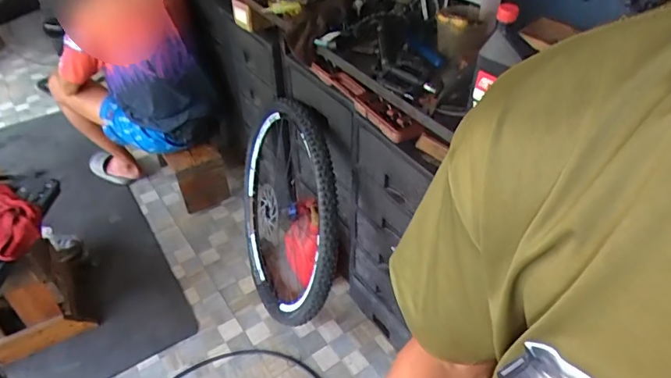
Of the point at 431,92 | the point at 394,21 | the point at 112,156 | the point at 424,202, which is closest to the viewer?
the point at 424,202

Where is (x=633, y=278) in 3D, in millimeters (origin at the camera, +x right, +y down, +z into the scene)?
(126, 38, 203)

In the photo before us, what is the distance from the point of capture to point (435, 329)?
393mm

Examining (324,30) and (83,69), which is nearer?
(324,30)

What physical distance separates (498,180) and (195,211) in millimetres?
1811

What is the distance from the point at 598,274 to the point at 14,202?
1521mm

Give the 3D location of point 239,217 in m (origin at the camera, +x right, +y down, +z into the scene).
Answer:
(-0.379, 0.113, 1.908)

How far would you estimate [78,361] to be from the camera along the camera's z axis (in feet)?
4.734

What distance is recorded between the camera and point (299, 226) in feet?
4.882

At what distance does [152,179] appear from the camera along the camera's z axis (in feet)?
7.039

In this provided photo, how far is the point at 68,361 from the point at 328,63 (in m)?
1.160

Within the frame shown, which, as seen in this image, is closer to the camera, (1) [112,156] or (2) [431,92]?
(2) [431,92]

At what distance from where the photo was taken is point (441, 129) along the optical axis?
3.095 ft

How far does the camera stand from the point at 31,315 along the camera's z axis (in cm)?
141.5

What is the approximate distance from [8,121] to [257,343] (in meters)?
1.805

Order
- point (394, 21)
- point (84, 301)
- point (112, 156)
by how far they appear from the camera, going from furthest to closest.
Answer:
point (112, 156) > point (84, 301) > point (394, 21)

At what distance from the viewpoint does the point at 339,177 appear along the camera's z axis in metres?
1.329

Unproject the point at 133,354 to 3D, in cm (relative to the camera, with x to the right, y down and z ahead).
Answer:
(-62.7, 51.3, 148.9)

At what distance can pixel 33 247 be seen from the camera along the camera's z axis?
132.6cm

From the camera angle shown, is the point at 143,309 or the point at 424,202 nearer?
the point at 424,202

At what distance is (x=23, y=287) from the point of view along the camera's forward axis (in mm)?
1350

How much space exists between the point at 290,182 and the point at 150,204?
2.547ft

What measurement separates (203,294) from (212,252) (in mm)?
196
